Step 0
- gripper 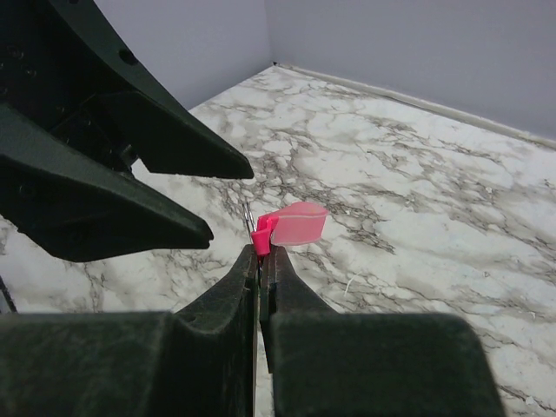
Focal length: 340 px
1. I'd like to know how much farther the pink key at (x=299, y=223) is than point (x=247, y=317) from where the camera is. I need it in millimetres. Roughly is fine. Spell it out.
Ninety-five millimetres.
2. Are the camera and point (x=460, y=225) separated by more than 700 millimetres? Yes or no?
No.
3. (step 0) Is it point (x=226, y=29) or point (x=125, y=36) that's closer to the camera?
Point (x=125, y=36).
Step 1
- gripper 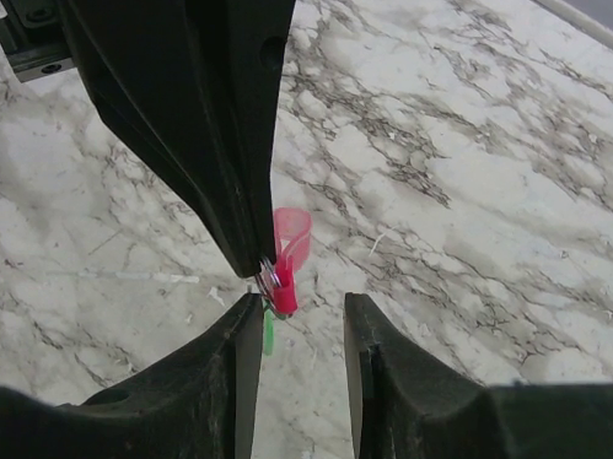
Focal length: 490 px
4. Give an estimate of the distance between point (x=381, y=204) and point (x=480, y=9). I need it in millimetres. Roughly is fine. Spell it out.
Three hundred twenty-five millimetres.
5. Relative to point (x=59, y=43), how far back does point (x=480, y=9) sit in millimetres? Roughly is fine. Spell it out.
Four hundred twenty-four millimetres.
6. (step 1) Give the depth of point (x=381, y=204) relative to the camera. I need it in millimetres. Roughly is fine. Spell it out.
Four hundred fourteen millimetres.
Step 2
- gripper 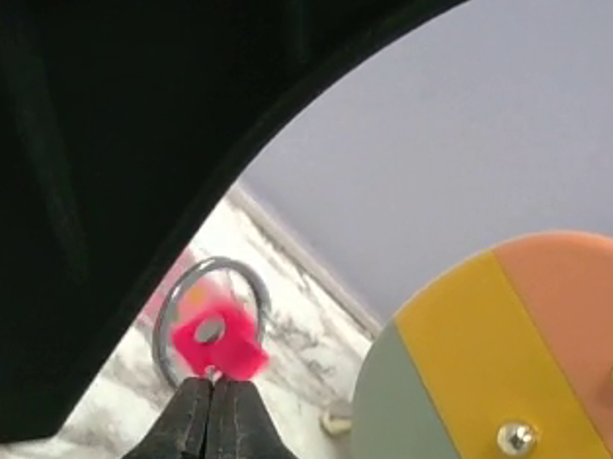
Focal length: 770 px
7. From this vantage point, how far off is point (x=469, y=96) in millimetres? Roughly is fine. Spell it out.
Six hundred thirty-five millimetres.
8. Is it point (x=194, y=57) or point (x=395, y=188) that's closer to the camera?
Point (x=194, y=57).
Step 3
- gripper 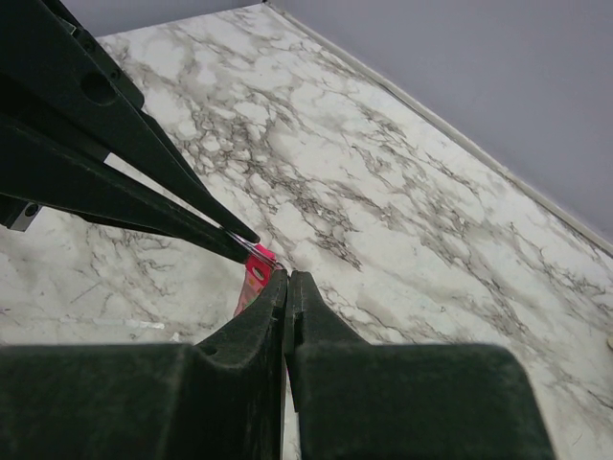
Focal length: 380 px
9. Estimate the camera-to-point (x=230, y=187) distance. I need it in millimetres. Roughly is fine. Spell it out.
Four hundred sixty-eight millimetres.
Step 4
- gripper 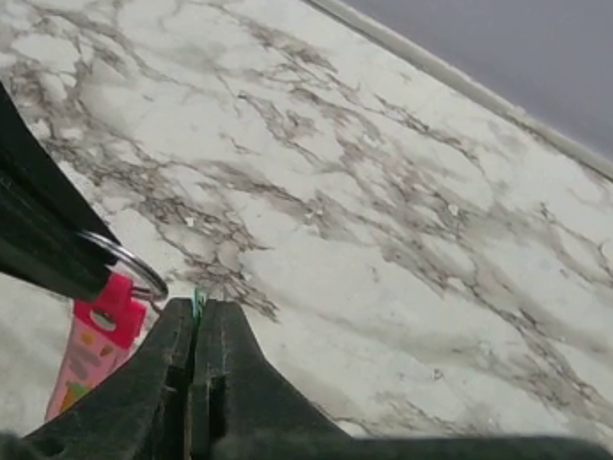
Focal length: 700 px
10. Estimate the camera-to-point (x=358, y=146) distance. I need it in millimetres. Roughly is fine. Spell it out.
Five hundred sixty-two millimetres.
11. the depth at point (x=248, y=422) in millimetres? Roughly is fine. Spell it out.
Eighty-two millimetres.
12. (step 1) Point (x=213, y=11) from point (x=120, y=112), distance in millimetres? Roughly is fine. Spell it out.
Fifty-six millimetres.
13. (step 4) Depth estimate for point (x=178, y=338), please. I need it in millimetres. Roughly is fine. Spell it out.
One hundred sixteen millimetres.
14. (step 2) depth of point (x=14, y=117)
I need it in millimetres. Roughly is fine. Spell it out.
One hundred five millimetres.
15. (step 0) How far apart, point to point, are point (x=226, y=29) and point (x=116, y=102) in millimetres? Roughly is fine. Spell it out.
Seven hundred twenty-six millimetres.
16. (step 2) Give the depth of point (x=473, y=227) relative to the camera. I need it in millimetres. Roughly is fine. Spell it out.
Six hundred eighty millimetres.
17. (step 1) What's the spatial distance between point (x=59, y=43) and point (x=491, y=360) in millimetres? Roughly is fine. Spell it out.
Three hundred twenty-five millimetres.
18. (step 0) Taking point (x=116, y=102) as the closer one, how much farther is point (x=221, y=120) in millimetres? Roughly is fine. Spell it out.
Five hundred forty-eight millimetres.
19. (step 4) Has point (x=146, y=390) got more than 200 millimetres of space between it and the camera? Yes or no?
No.
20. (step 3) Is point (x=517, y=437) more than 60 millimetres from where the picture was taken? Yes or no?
No.
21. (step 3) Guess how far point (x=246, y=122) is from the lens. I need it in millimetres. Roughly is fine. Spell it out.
Five hundred forty-five millimetres.
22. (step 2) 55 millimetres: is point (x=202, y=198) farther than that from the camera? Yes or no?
Yes.
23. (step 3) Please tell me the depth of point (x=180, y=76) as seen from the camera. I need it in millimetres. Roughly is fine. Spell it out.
Five hundred seventy-five millimetres.
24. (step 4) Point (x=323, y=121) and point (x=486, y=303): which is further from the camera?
Point (x=323, y=121).
